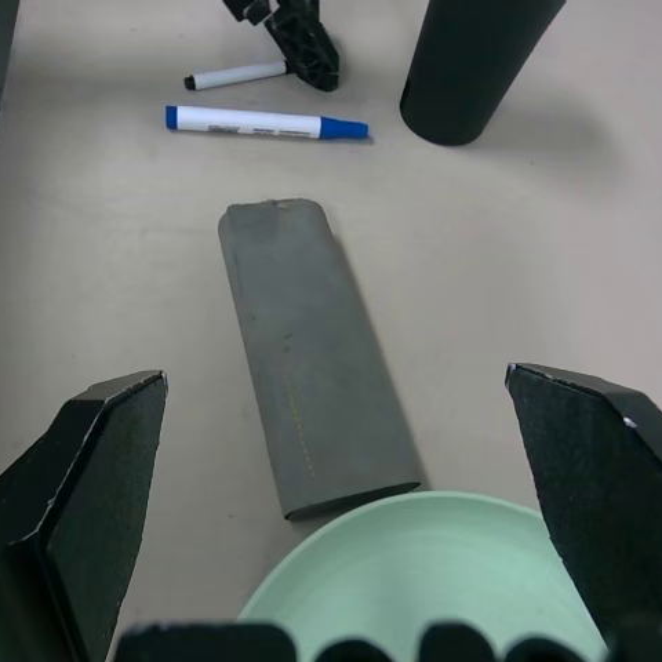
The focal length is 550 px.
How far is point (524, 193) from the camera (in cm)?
32.1
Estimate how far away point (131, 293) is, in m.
0.263
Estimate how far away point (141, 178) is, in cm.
29.9
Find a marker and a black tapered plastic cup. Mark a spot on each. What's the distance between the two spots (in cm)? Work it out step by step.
Marker: at (181, 117), depth ≈ 31.3 cm
Black tapered plastic cup: at (476, 44), depth ≈ 28.0 cm
Difference across the image ≈ 16.1 cm
Depth difference = 31.3 - 28.0 = 3.3 cm
Total distance = √(difference across the image² + depth difference²) = √(16.1² + 3.3²) = 16.4 cm
